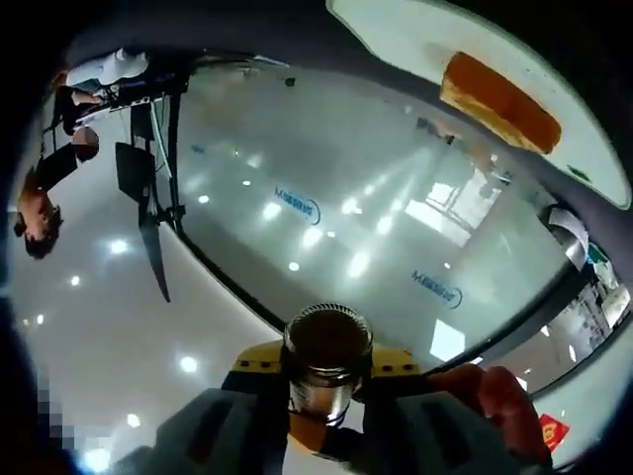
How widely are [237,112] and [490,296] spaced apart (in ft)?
4.306

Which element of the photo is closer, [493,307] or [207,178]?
[493,307]

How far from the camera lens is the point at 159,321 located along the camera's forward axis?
1131 millimetres

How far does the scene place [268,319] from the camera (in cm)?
141.3

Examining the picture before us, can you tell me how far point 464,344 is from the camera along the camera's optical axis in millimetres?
725

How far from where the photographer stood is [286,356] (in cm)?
8.2

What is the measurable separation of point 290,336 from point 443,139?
625 millimetres

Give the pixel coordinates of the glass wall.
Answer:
(376,218)

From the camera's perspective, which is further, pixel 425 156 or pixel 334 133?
pixel 334 133

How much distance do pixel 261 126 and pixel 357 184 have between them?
48.5cm

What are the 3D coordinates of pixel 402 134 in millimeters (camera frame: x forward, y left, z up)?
(533, -219, 324)

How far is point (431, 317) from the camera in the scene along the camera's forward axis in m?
0.757

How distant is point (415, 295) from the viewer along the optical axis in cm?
75.3

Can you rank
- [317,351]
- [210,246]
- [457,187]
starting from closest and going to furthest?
[317,351] → [457,187] → [210,246]

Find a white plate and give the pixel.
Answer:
[415, 40]

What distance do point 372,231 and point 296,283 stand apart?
21.66 inches

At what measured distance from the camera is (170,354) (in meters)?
1.004

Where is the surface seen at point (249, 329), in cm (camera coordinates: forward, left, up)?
(134.0, 56.2, -61.6)

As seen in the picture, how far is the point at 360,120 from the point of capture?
57.2 cm
